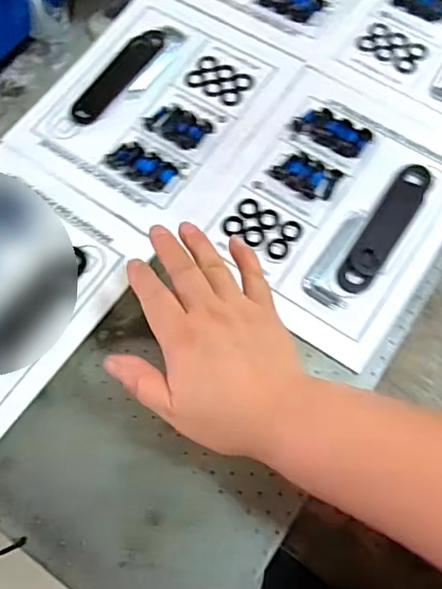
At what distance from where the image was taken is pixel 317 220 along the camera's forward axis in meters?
0.439

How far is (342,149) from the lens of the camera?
456 millimetres

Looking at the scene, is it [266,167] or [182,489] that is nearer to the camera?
[182,489]

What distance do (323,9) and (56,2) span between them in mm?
1155

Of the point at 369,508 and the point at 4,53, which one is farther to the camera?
the point at 4,53

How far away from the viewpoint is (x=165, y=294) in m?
0.338

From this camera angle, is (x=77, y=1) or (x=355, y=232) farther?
(x=77, y=1)

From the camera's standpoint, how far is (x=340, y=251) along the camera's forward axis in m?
0.428

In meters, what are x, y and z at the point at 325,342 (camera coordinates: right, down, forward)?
(0.081, 0.038, 0.404)

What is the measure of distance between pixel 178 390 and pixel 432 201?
27.8 cm

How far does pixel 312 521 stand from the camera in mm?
362

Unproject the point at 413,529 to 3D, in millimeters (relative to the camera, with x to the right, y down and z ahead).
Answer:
(96, 118, 257)

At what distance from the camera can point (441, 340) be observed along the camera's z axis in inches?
15.85

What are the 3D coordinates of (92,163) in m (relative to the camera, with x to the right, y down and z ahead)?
(-0.114, -0.116, 0.477)

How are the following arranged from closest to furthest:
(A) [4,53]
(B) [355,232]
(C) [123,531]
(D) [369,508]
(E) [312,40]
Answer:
(D) [369,508] → (C) [123,531] → (B) [355,232] → (E) [312,40] → (A) [4,53]

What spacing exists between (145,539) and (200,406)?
13.6cm

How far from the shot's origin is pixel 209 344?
0.997ft

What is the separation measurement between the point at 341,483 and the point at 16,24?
58.26 inches

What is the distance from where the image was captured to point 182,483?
0.376 meters

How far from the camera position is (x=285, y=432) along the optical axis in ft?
0.917

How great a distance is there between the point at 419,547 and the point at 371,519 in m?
0.026

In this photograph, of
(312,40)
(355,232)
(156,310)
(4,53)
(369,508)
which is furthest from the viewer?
(4,53)

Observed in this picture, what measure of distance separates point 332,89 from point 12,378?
0.376m
